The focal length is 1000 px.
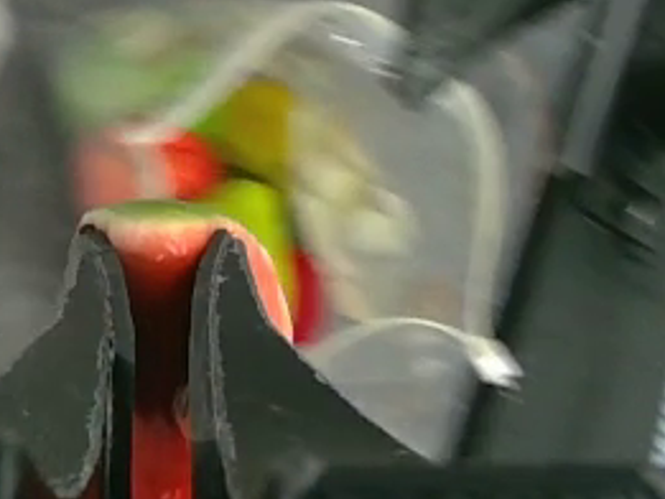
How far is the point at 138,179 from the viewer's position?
429mm

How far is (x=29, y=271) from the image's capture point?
1.662ft

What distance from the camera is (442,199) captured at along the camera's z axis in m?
0.628

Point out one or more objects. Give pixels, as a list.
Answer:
- bag (396, 197)

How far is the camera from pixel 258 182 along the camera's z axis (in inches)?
19.04

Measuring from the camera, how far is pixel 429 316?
0.607 m

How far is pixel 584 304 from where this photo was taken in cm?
65.5

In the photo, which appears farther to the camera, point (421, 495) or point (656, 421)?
point (656, 421)

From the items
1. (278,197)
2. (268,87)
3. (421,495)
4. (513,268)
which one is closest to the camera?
(421,495)

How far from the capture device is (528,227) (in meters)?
0.654

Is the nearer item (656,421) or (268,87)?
(268,87)

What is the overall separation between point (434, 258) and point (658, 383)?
0.166 m

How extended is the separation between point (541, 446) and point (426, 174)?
0.562 feet

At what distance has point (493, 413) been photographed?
612 millimetres

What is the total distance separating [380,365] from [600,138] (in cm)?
22.9

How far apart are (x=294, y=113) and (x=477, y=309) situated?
0.615 ft

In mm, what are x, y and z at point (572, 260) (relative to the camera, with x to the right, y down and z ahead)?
(147, 5, 659)

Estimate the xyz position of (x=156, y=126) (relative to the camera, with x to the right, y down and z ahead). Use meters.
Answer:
(-0.077, -0.054, 0.428)
